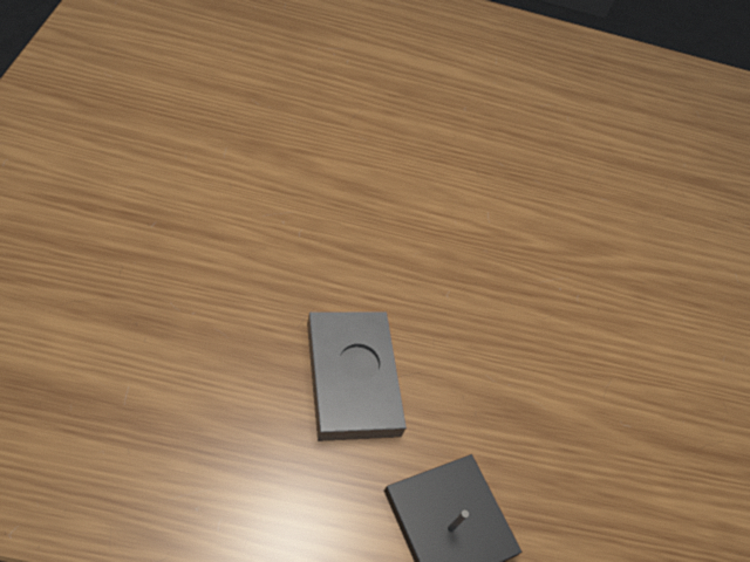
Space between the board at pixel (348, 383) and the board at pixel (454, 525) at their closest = 3.0 centimeters
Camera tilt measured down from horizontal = 52°
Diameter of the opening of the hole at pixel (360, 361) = 3.0 centimeters
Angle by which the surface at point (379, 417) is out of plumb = 90°
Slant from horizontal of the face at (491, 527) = 0°
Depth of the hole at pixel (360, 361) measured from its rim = 0.5 centimeters
